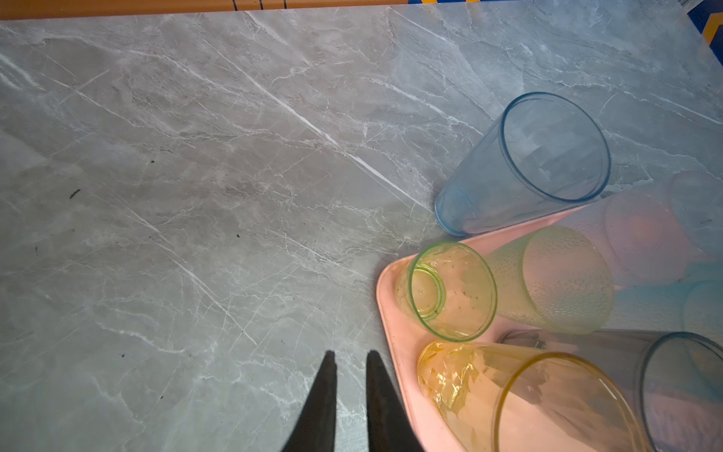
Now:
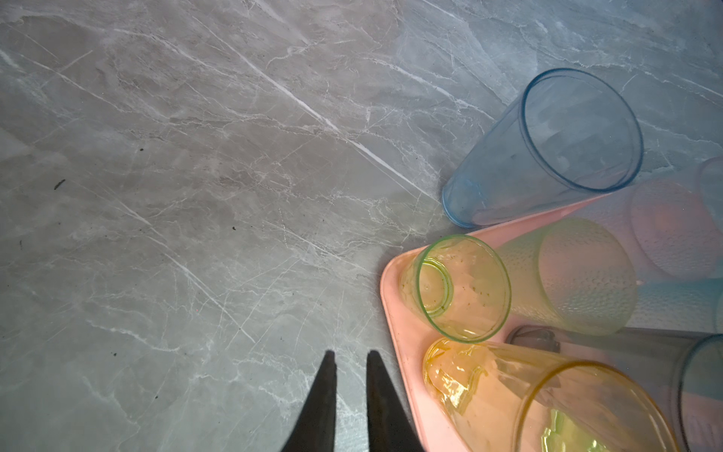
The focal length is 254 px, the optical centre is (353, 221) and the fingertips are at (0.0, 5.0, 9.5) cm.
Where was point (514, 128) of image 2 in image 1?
[496, 144]
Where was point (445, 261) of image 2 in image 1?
[437, 268]
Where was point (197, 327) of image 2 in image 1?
[201, 330]
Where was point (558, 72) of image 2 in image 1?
[534, 95]
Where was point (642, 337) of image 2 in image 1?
[615, 334]
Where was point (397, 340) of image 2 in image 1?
[392, 343]
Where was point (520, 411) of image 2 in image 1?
[499, 398]
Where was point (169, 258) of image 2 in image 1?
[176, 263]
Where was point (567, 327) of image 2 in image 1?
[551, 328]
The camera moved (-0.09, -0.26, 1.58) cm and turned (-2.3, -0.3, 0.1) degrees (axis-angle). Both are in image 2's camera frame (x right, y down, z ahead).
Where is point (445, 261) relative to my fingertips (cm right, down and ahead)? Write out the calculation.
Same point in image 1: (437, 268)
Lens distortion: small
Corrected for the turn = (437, 268) rotated by (2.3, 0.3, -0.1) degrees = (438, 257)
Disparity in x = 438 - 445 = -7 px, too small to triangulate
Estimated depth: about 26.3 cm
Right of the camera: about 9.5 cm
Down from the camera: about 3.9 cm
From the fingertips = (right, down, depth) - fingertips = (9.5, 3.9, 26.3) - (0.0, 5.0, 9.5) = (9.5, -1.1, 16.8) cm
Between the fingers? no
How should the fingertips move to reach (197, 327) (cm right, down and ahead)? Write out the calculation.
Same point in image 1: (201, 330)
Lens distortion: small
Corrected for the turn = (201, 330) rotated by (2.3, 0.3, -0.1) degrees = (205, 318)
Disparity in y = 318 - 327 = -9 px, too small to triangulate
Estimated depth: about 23.4 cm
Right of the camera: about -14.5 cm
Down from the camera: about 9.2 cm
From the fingertips = (right, down, depth) - fingertips = (-14.5, 9.2, 23.4) - (0.0, 5.0, 9.5) = (-14.5, 4.2, 13.9) cm
Between the fingers? no
